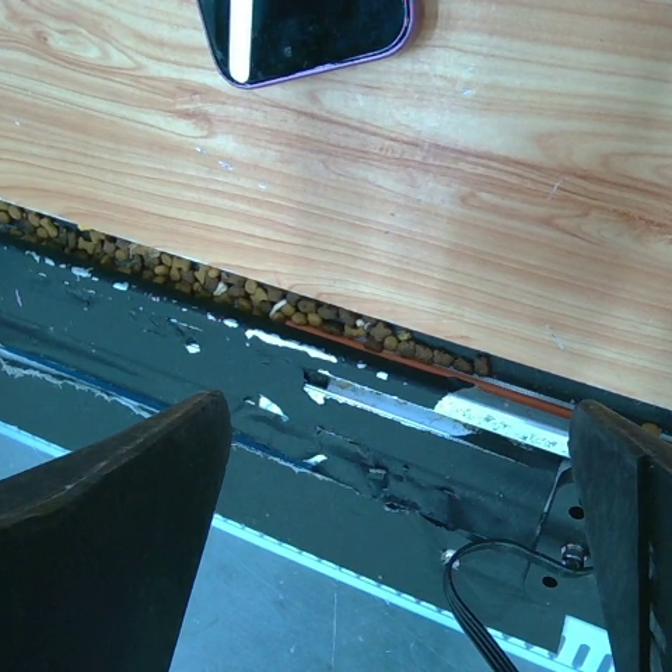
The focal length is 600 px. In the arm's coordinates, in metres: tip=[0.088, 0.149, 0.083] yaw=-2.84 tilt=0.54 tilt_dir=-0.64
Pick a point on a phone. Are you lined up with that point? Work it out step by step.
Phone: pixel (280, 41)
Where the gripper would land: (474, 300)
Offset right in the picture ≈ -0.060 m
Offset up in the picture ≈ 0.083 m
Picture right, in the arm's axes = (cos(yaw), sin(yaw)) = (cos(-2.84), sin(-2.84)) = (-0.955, -0.297)
Picture up, in the arm's axes = (-sin(yaw), cos(yaw)) = (0.297, -0.955)
Move = offset right · picture right + offset up · picture up = -0.060 · (-0.955, -0.297) + 0.083 · (0.297, -0.955) = (0.082, -0.061) m
Target = tip + move = (0.088, 0.149) + (0.082, -0.061) = (0.170, 0.088) m
Distance to move = √(0.082² + (-0.061)²) = 0.102 m
Lined up (within 0.02 m)? 0.102 ≥ 0.02, so no
